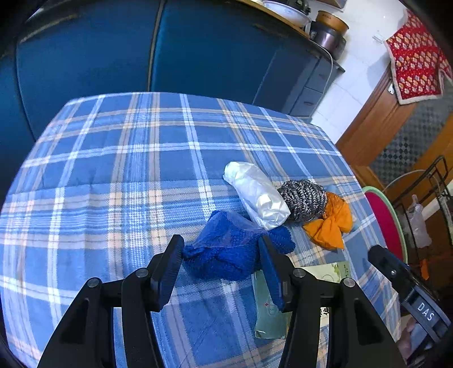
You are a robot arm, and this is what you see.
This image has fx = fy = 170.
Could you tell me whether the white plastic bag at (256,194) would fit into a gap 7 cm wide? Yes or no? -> yes
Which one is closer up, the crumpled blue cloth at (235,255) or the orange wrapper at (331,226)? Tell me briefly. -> Should be the crumpled blue cloth.
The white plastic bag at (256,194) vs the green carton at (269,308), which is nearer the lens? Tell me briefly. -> It looks like the green carton is nearer.
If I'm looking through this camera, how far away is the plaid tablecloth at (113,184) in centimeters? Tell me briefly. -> The depth is 14.3 cm.
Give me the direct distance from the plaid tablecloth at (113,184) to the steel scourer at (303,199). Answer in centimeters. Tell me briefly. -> Approximately 17.7 cm.
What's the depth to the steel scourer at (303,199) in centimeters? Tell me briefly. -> Approximately 14.6 cm.
